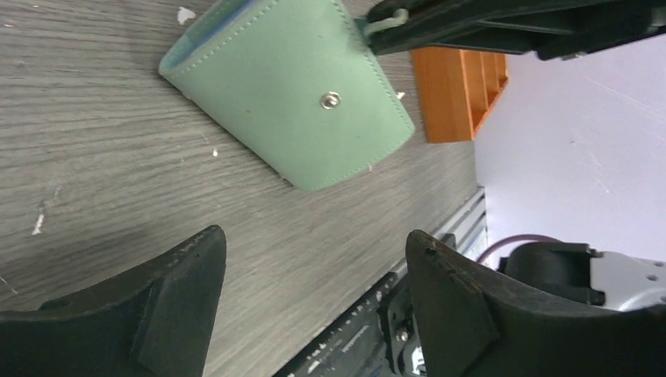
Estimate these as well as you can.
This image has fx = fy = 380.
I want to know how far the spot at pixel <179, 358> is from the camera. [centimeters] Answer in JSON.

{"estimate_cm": 9.7}

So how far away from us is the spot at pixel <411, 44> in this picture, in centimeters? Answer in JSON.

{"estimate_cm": 15.1}

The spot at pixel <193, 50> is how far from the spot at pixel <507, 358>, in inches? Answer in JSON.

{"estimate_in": 6.2}

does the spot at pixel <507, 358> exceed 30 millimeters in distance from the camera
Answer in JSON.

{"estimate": true}

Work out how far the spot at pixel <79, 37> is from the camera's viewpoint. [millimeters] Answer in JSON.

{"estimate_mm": 132}

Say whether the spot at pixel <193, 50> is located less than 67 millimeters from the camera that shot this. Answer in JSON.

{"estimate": false}

